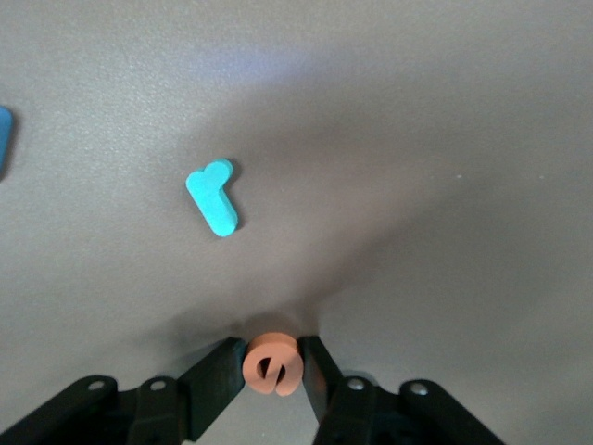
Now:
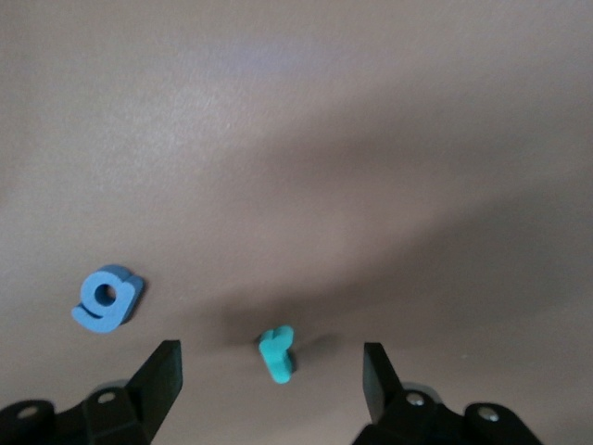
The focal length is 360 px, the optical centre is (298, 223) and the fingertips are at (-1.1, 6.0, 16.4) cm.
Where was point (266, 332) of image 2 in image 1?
[195, 170]
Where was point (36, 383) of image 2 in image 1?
out of view
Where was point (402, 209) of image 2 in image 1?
out of view
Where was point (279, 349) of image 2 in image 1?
[213, 185]
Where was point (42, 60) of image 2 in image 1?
out of view
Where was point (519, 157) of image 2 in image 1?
out of view
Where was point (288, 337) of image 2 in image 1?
[224, 169]
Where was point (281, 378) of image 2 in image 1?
[223, 228]
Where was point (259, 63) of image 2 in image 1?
out of view
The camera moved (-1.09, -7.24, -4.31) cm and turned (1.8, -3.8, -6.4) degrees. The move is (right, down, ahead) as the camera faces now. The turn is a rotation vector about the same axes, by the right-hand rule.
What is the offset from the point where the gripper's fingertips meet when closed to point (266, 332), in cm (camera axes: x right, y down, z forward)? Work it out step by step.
In image 1: (195, 170)
Lens distortion: small
With the camera's turn undone = (195, 170) rotated by (-1.8, 3.8, 6.4) degrees = (226, 173)
Parallax in y = 173 - 332 = -159 px
Pixels from centre = 173 - 223 = -50 px
Depth = (focal length · move down - pixels from centre · move ahead) / parallax = (360 · (-7.24) - (-50) · (-4.31)) / (-159) = (-2606.4 - 215.5) / (-159) = -2821.9 / (-159) = 17.7 cm
Right of the camera = (x - centre x) · depth / focal length = (266 - 298) · 17.7 / 360 = -1.6 cm
Down from the camera = (y - centre y) · depth / focal length = (332 - 223) · 17.7 / 360 = 5.4 cm
From the fingertips = (right, down, depth) - fingertips = (-1.6, 5.4, 17.7) - (-1.1, 6.0, 16.4) = (-0.5, -0.6, 1.3) cm
Would the fingertips close on that exact spot? maybe
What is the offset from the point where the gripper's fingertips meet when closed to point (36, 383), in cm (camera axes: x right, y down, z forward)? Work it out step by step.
In image 1: out of view, so can't triangulate
Estimated depth ≈ 18.9 cm
Right of the camera ≈ -14.0 cm
Down from the camera ≈ 8.5 cm
From the fingertips = (right, down, depth) - fingertips = (-14.0, 8.5, 18.9) - (-1.1, 6.0, 16.4) = (-12.9, 2.5, 2.5) cm
Would the fingertips close on that exact spot? no
